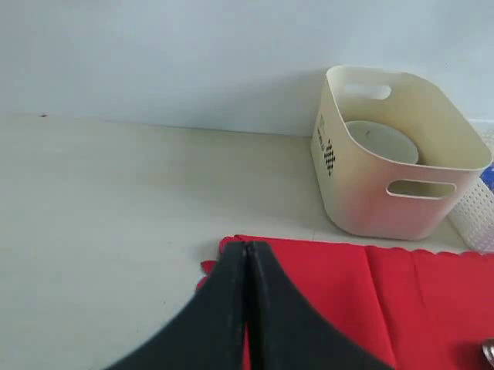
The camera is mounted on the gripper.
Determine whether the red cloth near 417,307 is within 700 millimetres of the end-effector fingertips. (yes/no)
Yes.
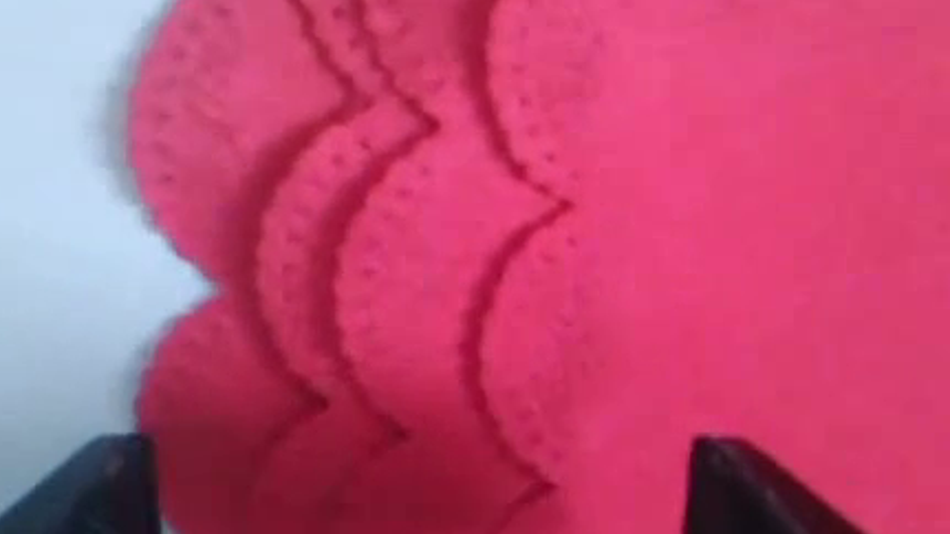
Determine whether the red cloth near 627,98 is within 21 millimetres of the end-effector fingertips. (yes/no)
No.
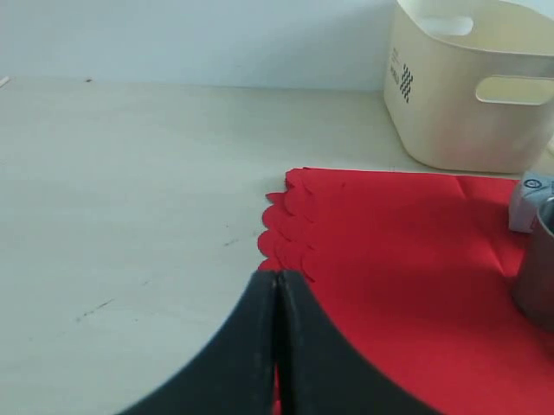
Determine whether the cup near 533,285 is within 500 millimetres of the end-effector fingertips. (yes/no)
Yes.
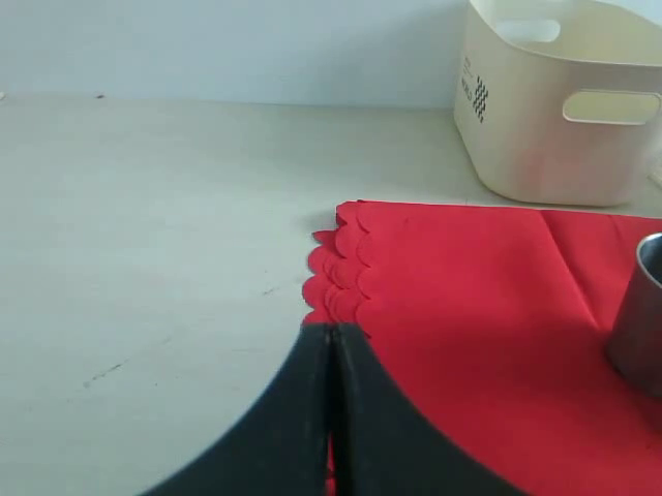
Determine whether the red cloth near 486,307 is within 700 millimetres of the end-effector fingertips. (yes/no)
Yes.
